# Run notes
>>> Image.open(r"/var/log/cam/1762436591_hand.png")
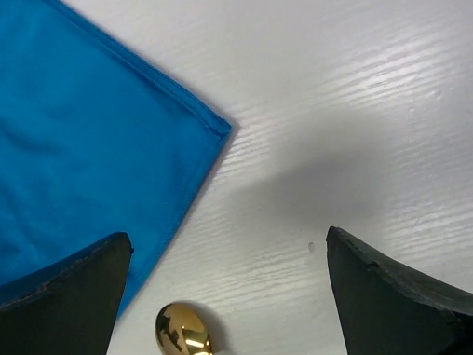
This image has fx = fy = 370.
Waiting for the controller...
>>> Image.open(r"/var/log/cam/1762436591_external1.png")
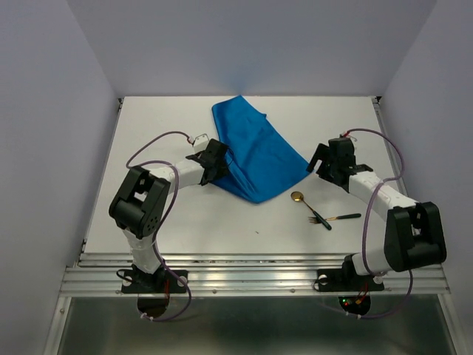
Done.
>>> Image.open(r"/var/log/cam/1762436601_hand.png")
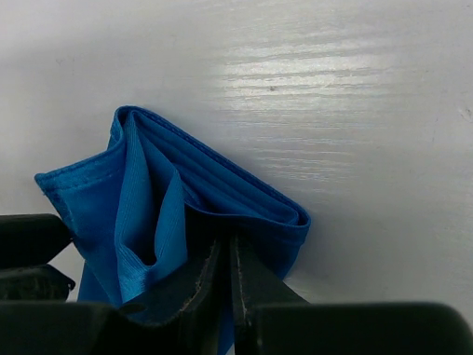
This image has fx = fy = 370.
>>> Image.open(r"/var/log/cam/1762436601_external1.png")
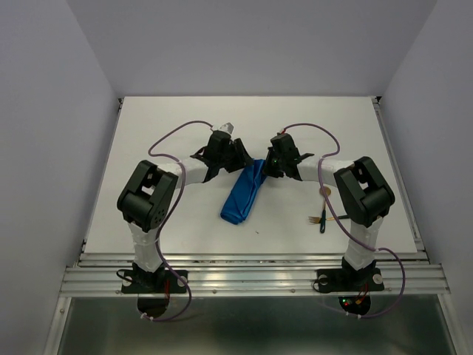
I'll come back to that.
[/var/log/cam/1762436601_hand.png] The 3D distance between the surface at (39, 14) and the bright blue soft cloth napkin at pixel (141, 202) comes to 4.4 inches.
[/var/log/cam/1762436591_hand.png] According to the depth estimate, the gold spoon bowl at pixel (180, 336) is 8.7 inches from the camera.
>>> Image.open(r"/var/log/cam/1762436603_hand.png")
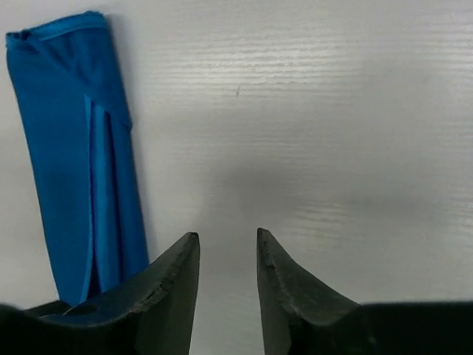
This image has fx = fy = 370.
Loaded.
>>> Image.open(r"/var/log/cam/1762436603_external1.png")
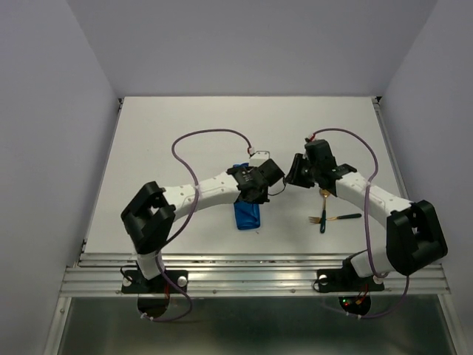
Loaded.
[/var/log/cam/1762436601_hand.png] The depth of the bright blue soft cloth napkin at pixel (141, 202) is 5.2 inches.
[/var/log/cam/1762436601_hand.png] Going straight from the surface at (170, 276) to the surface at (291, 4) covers 3.7 inches.
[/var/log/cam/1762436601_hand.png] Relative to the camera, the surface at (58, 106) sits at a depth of 7.2 inches.
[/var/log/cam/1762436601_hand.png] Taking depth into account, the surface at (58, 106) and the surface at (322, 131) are 5.2 inches apart.
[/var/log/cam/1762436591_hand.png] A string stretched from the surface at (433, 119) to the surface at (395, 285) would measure 4.5 inches.
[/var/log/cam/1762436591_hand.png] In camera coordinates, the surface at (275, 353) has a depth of 8.5 inches.
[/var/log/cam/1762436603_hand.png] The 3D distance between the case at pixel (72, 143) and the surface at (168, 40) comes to 3.7 inches.
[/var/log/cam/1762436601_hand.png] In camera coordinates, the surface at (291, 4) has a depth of 4.8 inches.
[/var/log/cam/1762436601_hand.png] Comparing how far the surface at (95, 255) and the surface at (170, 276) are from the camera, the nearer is the surface at (170, 276).
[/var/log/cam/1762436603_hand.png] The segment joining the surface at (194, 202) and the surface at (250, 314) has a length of 3.2 inches.
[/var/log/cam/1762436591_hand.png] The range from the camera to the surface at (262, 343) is 8.6 inches.
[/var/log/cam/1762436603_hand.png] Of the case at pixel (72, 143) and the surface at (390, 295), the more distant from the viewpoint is the case at pixel (72, 143).
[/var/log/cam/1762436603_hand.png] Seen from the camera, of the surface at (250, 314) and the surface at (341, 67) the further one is the surface at (250, 314).
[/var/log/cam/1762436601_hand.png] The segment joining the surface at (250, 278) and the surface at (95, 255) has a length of 3.1 inches.
